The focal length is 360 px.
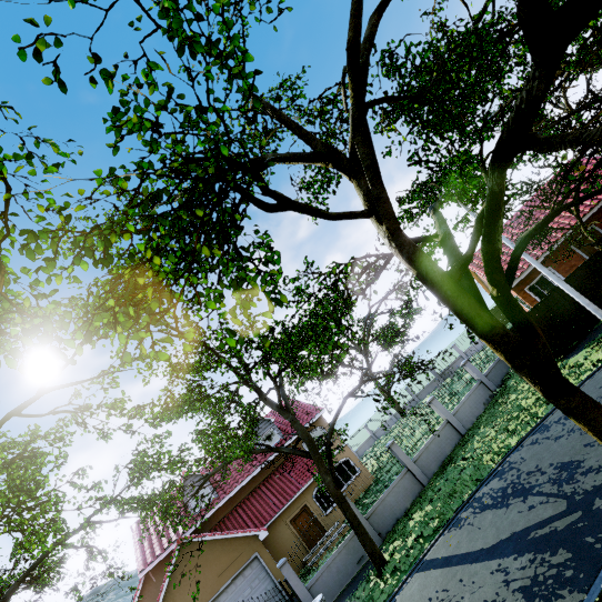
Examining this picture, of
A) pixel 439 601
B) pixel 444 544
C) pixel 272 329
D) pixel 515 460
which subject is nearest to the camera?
pixel 272 329

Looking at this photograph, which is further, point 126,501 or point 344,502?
point 126,501

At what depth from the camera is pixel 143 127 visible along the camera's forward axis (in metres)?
3.72

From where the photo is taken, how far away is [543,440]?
39.9 ft

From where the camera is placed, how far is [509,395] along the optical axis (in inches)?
738

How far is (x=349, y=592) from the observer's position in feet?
46.5

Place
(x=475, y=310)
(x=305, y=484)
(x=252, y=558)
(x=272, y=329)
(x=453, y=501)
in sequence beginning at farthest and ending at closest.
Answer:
(x=305, y=484) → (x=252, y=558) → (x=453, y=501) → (x=475, y=310) → (x=272, y=329)

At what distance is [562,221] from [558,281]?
34.5 feet

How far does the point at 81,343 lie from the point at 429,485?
16.4 meters

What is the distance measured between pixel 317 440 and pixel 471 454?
7.19 meters

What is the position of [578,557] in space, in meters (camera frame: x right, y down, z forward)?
(5.61, 5.17, 7.17)

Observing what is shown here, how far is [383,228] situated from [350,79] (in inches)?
94.3

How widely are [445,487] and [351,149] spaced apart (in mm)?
14658

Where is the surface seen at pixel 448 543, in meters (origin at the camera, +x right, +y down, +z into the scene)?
(4.79, 7.87, 11.57)

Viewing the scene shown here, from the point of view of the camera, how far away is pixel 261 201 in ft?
20.7

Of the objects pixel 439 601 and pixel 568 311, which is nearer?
pixel 439 601

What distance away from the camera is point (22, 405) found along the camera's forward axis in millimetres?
12219

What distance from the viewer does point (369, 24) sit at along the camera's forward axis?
276 inches

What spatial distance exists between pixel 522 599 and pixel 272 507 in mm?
18515

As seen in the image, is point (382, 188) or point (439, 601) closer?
point (382, 188)

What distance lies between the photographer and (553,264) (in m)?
22.2

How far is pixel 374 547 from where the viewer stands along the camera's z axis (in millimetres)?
13640

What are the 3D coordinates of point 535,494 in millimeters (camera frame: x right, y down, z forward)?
(6612, 5438, 9962)
